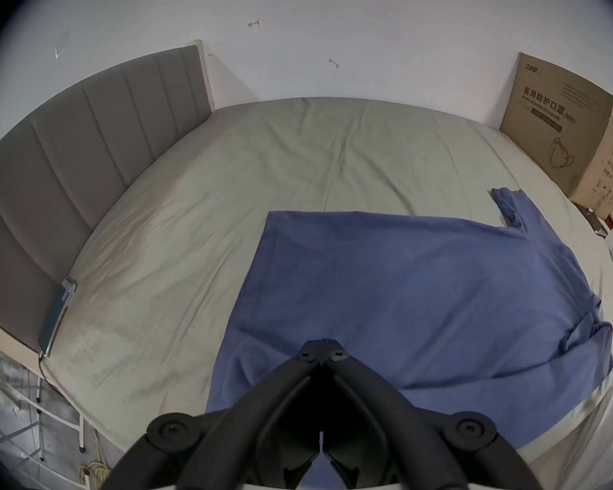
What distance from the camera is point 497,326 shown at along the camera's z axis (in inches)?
7.23

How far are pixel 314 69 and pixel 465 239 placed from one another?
92.0cm

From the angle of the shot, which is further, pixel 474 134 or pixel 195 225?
pixel 474 134

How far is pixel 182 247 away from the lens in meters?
0.297

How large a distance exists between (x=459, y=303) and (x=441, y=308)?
0.028 meters

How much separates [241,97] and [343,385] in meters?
1.145

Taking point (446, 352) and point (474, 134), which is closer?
point (446, 352)

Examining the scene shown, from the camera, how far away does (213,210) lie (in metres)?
0.345

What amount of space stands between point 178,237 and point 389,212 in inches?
13.17

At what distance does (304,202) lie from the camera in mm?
340

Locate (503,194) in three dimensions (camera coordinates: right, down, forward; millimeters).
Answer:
(412, -112, 321)

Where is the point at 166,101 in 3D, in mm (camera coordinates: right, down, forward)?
(-492, -497, 543)

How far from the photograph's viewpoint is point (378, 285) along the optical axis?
0.237 m

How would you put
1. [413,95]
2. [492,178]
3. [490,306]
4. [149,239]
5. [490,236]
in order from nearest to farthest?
[490,306] < [490,236] < [149,239] < [492,178] < [413,95]

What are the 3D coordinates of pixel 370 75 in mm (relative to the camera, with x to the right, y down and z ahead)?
(267, -750, 735)

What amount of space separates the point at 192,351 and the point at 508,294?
0.407 m

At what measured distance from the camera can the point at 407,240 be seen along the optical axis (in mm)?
275

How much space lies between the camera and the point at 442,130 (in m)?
0.575

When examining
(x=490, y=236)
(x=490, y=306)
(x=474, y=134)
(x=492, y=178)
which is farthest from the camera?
(x=474, y=134)

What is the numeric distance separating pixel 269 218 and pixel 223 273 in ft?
0.350

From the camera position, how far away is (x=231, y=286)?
0.249 meters

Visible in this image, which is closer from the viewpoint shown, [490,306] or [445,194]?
[490,306]

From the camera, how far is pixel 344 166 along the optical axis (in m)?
0.406
